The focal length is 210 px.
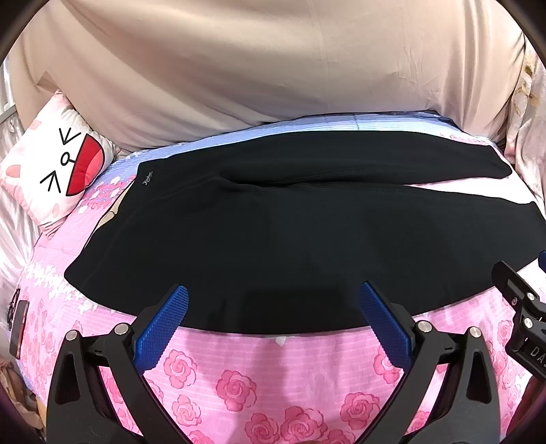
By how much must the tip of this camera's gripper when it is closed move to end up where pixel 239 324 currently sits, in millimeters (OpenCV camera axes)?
(-28, 56, 39)

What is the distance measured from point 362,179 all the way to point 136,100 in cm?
50.2

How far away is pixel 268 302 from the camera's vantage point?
0.588 feet

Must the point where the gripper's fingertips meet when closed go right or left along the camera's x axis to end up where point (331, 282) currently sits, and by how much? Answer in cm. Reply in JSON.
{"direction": "right", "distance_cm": 5.6}

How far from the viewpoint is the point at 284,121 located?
45.0cm

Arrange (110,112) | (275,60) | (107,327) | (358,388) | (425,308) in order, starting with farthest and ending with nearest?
(110,112), (275,60), (107,327), (425,308), (358,388)

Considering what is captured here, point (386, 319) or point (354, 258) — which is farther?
point (354, 258)

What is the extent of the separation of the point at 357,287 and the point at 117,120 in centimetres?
62.6

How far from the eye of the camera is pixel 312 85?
329 millimetres

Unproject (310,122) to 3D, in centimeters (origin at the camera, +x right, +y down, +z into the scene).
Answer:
(8.7, -22.5, 42.9)

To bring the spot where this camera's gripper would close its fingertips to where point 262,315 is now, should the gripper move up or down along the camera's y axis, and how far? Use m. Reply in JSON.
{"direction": "down", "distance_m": 0.047}

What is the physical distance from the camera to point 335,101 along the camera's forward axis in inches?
14.52

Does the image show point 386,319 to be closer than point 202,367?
Yes

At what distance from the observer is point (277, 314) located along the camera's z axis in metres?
0.170

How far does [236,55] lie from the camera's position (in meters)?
0.270

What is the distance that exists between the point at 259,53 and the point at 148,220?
0.323 metres

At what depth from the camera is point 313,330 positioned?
15.5cm

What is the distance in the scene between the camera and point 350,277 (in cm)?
18.2

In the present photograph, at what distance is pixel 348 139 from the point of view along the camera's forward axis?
0.336 meters

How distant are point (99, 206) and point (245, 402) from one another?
49.6cm

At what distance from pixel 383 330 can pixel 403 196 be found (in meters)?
0.217

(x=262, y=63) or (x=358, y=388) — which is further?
(x=262, y=63)

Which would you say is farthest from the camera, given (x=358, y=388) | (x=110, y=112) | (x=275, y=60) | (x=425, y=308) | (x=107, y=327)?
(x=110, y=112)

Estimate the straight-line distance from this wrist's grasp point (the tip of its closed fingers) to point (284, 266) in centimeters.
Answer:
7.3

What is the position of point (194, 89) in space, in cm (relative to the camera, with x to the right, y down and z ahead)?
(-15.9, -27.2, 34.6)

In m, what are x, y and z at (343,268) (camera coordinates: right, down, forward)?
(0.069, 0.044, 0.189)

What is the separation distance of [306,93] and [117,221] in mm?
423
